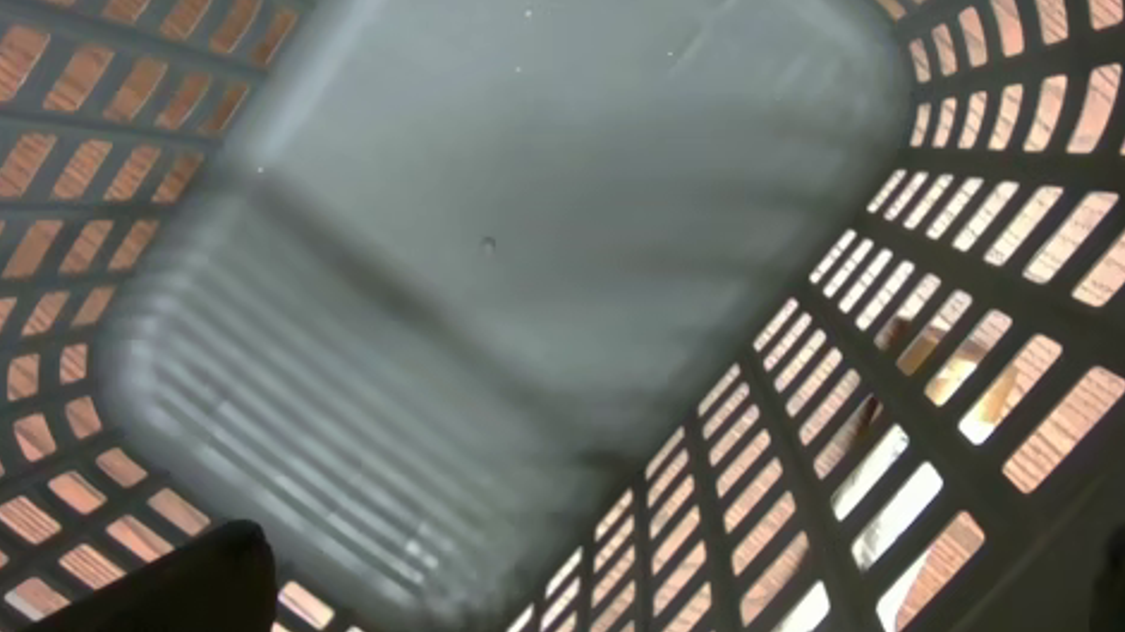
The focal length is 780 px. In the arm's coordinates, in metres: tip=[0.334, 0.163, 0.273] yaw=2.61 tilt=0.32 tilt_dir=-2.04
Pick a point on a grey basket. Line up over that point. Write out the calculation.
Grey basket: at (1123, 281)
Spot straight below the gripper: (680, 289)
Error right in the picture ≈ 0.090 m
Error up in the picture ≈ 0.029 m
Picture right, in the arm's axes = (cos(yaw), sin(yaw)) = (cos(2.61), sin(2.61)) = (-0.862, 0.507)
Picture up, in the arm's axes = (-sin(yaw), cos(yaw)) = (-0.507, -0.862)
Move = error right · picture right + error up · picture up = 0.090 · (-0.862, 0.507) + 0.029 · (-0.507, -0.862) = (-0.092, 0.021) m
Target = tip + move = (0.334, 0.163) + (-0.092, 0.021) = (0.242, 0.184) m
Distance to move = √((-0.092)² + 0.021²) = 0.094 m
Lined up to begin with (within 0.02 m)? 0.094 ≥ 0.02, so no
